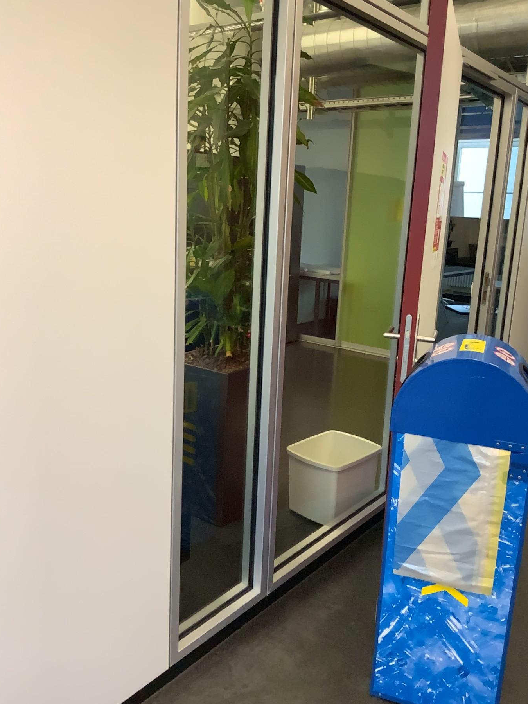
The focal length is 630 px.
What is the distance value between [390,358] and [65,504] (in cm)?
173

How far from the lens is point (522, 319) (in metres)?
4.02

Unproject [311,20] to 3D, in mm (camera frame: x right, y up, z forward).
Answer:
(183, 1276, 2375)

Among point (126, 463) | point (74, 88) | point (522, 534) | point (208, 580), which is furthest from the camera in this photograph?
point (208, 580)

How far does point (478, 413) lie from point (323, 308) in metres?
1.18

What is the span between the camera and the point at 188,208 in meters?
2.83

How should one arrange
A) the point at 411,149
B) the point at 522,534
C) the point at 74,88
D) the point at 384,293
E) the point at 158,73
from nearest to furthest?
the point at 74,88
the point at 158,73
the point at 411,149
the point at 522,534
the point at 384,293

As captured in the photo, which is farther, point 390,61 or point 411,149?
point 390,61

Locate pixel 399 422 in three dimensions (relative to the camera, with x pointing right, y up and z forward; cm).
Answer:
(37, -19, 173)

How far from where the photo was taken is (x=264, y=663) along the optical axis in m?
2.03

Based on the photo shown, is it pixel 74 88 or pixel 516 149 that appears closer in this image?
pixel 74 88

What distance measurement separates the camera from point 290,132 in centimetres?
190

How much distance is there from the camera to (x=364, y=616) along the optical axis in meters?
2.30

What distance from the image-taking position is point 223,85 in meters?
2.54

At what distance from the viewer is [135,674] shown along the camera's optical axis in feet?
5.89

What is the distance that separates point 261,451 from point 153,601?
23.7 inches

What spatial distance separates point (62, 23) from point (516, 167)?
10.9 feet

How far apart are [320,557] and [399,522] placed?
0.87 meters

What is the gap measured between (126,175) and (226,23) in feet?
4.38

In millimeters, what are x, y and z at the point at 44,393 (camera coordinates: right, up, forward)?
(-485, -91, 1391)

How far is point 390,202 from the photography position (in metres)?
2.73

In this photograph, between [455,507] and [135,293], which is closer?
[135,293]

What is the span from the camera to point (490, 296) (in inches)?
161
